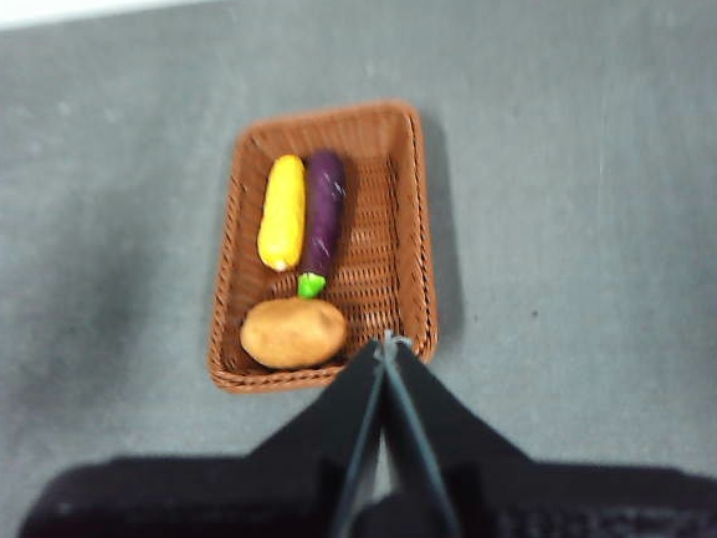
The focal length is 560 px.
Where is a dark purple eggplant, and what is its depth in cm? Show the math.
Pixel: (322, 214)
Edge pixels: (307, 223), (340, 226)
Size in pixels = sqrt((340 - 307)^2 + (226 - 223)^2) = 33 px
True size: about 3.1 cm
Distance from the camera = focal length * true size / size in pixels = 560 * 3.1 / 33 = 52.6 cm
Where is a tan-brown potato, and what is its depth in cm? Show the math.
Pixel: (293, 332)
Edge pixels: (240, 333), (347, 333)
Size in pixels = 347 - 240 = 107 px
True size: about 9.0 cm
Distance from the camera = focal length * true size / size in pixels = 560 * 9.0 / 107 = 47.1 cm
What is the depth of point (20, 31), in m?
0.846
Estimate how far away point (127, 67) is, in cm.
76.5
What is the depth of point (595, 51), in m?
0.649
